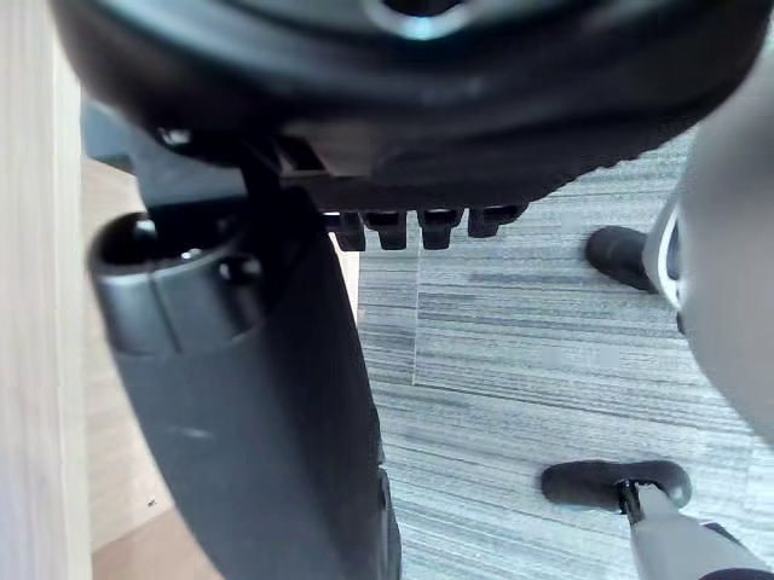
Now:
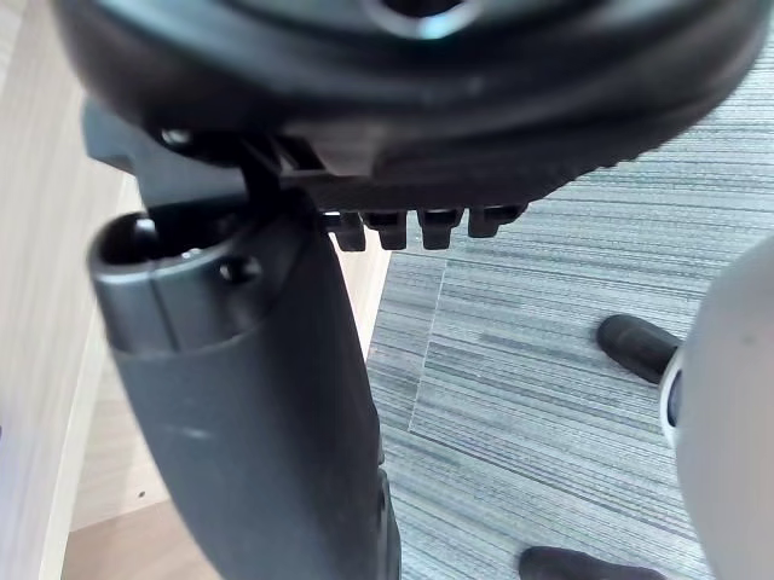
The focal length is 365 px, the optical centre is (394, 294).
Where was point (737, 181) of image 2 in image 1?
hidden
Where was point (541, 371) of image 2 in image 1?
[535, 299]
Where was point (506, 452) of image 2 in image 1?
[512, 384]
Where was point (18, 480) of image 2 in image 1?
[15, 517]
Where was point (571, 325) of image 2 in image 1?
[558, 248]
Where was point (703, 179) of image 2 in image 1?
hidden
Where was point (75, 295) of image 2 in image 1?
[23, 303]
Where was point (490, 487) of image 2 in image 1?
[502, 420]
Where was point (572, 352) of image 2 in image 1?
[563, 274]
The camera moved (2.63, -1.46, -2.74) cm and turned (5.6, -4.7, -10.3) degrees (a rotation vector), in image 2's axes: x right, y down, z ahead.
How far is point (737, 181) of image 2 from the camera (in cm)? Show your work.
In image 1: hidden, so can't triangulate
Depth by eye ≈ 50.6 cm
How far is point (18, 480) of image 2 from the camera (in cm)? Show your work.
In image 1: (15, 517)
Lens distortion: too large to triangulate
Depth by eye ≈ 33.5 cm
